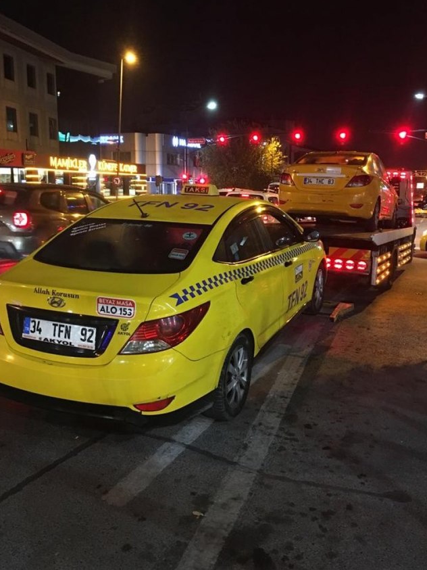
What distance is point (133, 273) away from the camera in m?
3.69

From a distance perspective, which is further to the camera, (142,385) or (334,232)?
(334,232)

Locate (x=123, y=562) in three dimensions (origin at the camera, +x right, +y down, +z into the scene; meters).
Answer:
(-0.45, 1.38, 2.61)

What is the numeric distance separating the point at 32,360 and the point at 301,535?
196cm

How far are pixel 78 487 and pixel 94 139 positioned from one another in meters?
43.7

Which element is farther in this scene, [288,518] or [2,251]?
[2,251]

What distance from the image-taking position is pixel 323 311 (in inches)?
292

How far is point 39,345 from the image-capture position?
3432mm

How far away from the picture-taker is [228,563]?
2608mm

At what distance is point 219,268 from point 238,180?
4104 centimetres

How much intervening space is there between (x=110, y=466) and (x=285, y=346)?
3029mm

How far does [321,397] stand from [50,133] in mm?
31961

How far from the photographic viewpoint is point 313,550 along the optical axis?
271 cm

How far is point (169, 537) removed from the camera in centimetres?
279

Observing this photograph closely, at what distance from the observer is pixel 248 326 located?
411 centimetres

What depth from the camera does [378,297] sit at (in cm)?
904

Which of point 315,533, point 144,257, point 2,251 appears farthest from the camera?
point 2,251

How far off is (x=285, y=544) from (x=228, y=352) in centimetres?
139

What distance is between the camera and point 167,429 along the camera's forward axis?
405cm

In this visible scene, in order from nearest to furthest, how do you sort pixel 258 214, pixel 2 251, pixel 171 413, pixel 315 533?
1. pixel 315 533
2. pixel 171 413
3. pixel 258 214
4. pixel 2 251

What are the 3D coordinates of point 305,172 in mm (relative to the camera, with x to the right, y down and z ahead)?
(1576, -1942, 8949)

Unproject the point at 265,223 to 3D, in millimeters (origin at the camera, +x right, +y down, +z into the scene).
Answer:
(511, -607, 5141)
